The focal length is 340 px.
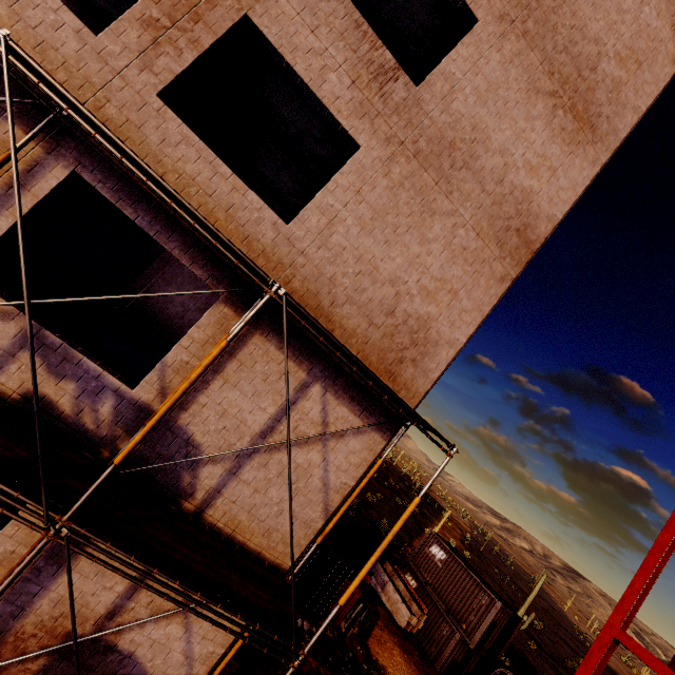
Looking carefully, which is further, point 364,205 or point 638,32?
point 638,32

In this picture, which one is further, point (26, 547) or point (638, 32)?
point (638, 32)

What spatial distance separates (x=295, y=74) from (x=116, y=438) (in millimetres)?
7288

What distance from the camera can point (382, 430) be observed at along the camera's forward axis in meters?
7.25

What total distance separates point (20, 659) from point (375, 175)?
1038cm

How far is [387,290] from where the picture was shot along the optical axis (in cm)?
706

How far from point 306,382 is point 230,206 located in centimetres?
355

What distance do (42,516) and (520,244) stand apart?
9.81 m

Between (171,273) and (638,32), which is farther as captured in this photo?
(171,273)

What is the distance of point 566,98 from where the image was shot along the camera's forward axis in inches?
318

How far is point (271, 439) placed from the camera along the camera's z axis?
21.5 feet

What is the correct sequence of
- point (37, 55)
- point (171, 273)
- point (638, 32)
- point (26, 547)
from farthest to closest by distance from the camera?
point (171, 273) > point (638, 32) > point (26, 547) > point (37, 55)

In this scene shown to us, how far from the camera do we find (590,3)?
26.5ft

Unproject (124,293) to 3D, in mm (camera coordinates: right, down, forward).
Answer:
(-10144, -2089, 16109)

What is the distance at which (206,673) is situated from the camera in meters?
6.51

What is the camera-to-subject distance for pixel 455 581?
64.6ft

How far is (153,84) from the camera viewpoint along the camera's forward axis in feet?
18.3

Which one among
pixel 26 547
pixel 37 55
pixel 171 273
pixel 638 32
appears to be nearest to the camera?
pixel 37 55

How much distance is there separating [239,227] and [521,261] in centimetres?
643

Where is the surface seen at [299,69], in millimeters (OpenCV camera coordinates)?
(-710, -4949, 6223)

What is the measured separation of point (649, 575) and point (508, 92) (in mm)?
14496

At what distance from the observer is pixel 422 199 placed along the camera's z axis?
281 inches

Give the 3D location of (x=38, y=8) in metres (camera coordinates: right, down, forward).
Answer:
(-4.49, -4.93, 5.06)
